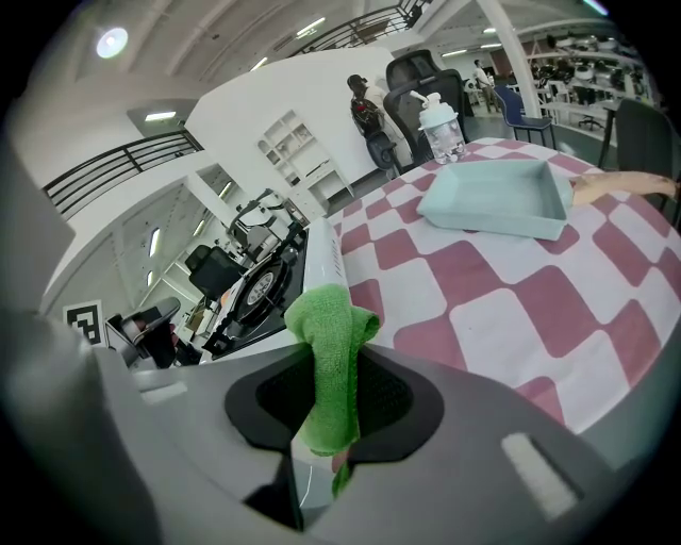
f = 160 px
From this vantage point, how far off is point (470,297)? Reply in plain English.
Answer: Looks like 13.9 centimeters.
From this vantage point, how far off is the green cloth located at (328,342)? Reply in plain English.
Answer: 7.8 centimeters from the camera.
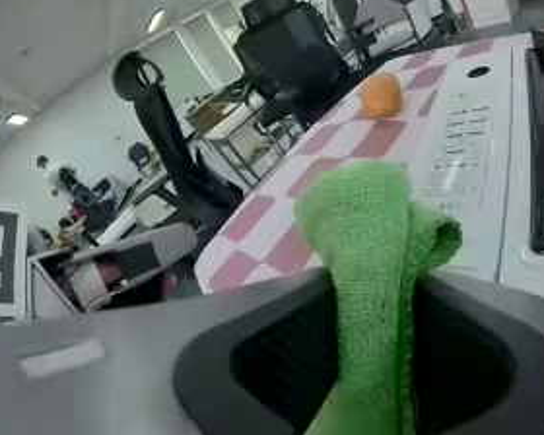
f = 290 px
From this vantage point, how far off is point (480,150)? Reply in plain English.
Answer: Looks like 14.3 centimeters.
From this vantage point, how far off is point (212,32)? Reply in plain English.
Answer: 539.8 centimeters from the camera.
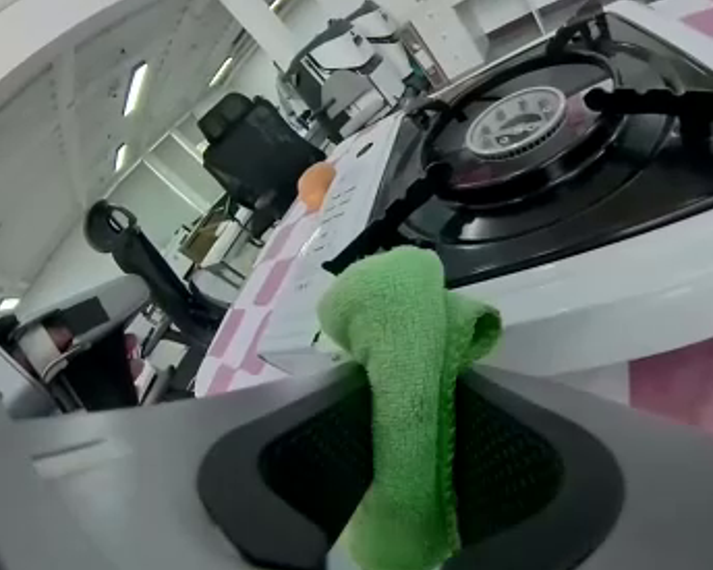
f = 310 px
From this vantage point, how far off is point (616,146)? Reply in plain English.
Answer: Looks like 9.6 centimeters.
From this vantage point, how far off is the cloth located at (405,388)? Reply in plain English.
Answer: 8.5 centimeters from the camera.
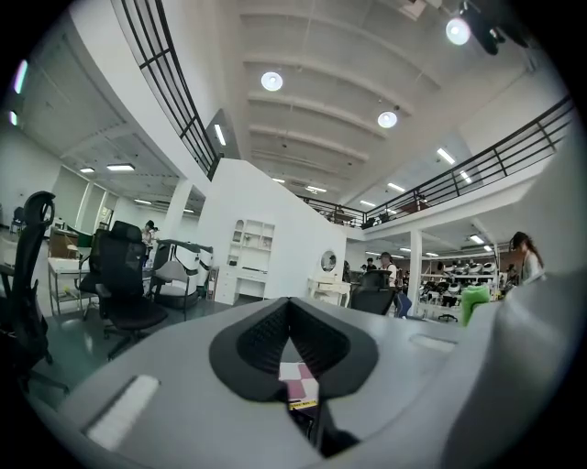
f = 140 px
From this vantage point, how far off is point (338,182)? Reply in plain English.
Answer: Looks like 745.6 centimeters.
From this vantage point, how far off is point (203,287)? Reply in plain English.
Answer: 237.7 centimeters from the camera.
